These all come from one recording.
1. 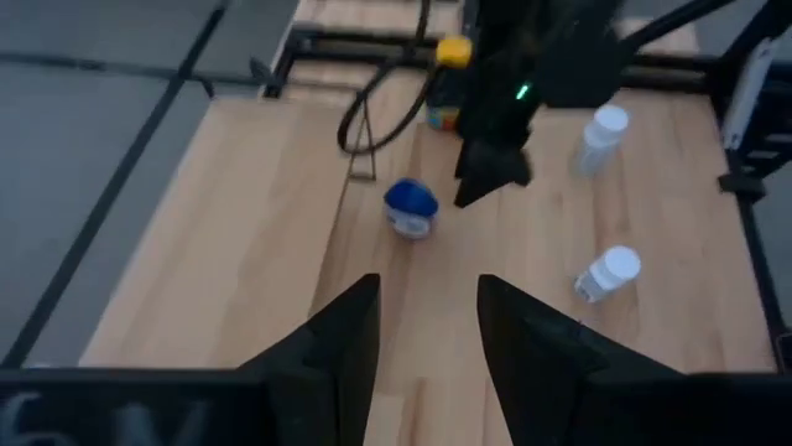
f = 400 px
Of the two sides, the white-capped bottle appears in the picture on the right.
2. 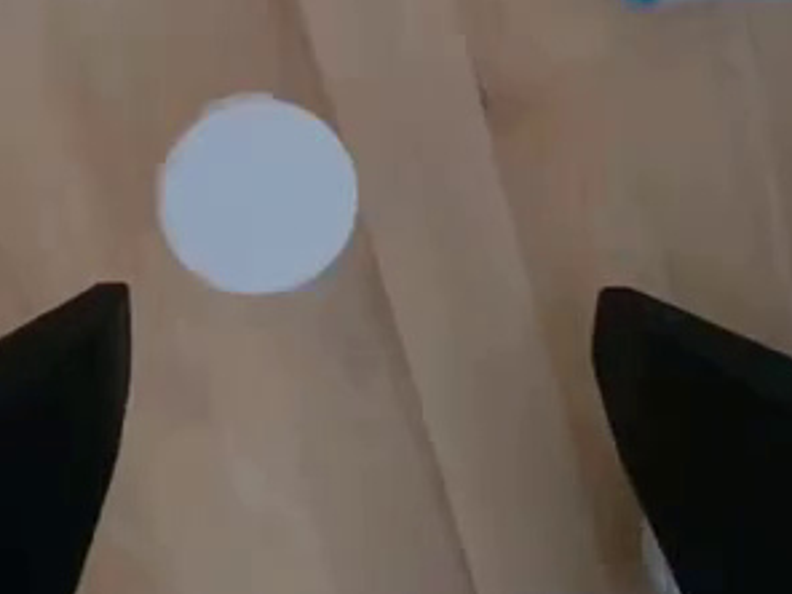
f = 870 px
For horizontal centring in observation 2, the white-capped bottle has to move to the right.
